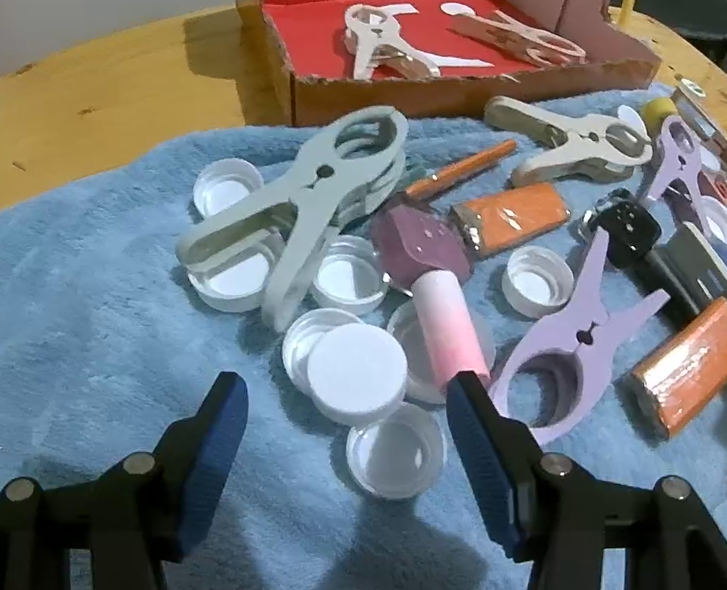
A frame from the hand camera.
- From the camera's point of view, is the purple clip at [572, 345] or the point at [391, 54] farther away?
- the point at [391, 54]
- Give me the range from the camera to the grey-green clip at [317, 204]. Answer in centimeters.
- 15.7 cm
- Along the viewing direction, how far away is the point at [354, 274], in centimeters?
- 16.6 cm
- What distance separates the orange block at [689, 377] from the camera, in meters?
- 0.142 m
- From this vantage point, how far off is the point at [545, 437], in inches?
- 4.9 in
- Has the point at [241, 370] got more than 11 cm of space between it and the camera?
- yes
